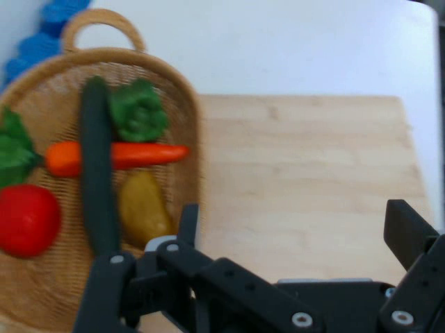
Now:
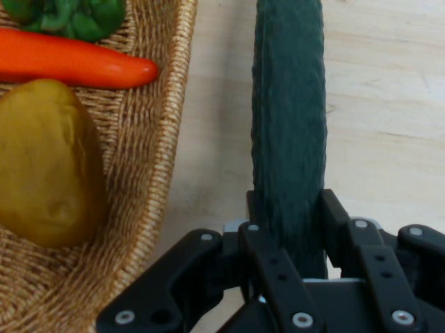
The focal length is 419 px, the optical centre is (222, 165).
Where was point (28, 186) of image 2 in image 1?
[143, 217]
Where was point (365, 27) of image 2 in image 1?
[288, 130]
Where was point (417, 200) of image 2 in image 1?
[329, 209]
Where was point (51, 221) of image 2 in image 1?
[154, 232]
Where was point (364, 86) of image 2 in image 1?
[293, 158]
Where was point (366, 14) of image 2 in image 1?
[288, 123]
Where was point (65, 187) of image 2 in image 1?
[159, 216]
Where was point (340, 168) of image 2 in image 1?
[287, 199]
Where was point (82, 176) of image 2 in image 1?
[165, 211]
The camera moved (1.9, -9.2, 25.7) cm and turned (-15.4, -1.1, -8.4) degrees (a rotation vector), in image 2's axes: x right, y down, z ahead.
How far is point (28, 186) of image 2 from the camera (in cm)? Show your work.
Match in image 1: (143, 217)
Lens distortion: small
Without the rotation = (143, 217) rotated by (15.4, 1.1, 8.4) degrees = (152, 92)
Parallax in x = 152 − 28 = 124 px
Pixels from centre = 152 − 222 = -70 px
Depth = (focal length × move right − pixels from centre × move ahead) ÷ parallax = (419 × 1.9 − (-70) × 25.7) ÷ 124 = (796.1 − (-1799)) ÷ 124 = 2595.1 ÷ 124 = 20.9 cm
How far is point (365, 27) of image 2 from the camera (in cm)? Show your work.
Match in image 1: (288, 130)
Lens distortion: small
Without the rotation = (288, 130) rotated by (15.4, 1.1, 8.4) degrees = (314, 23)
Parallax in x = 314 − 365 = -51 px
Pixels from centre = 314 − 222 = 92 px
Depth = (focal length × move right − pixels from centre × move ahead) ÷ parallax = (419 × 1.9 − 92 × 25.7) ÷ (-51) = (796.1 − 2364.4) ÷ (-51) = -1568.3 ÷ (-51) = 30.8 cm
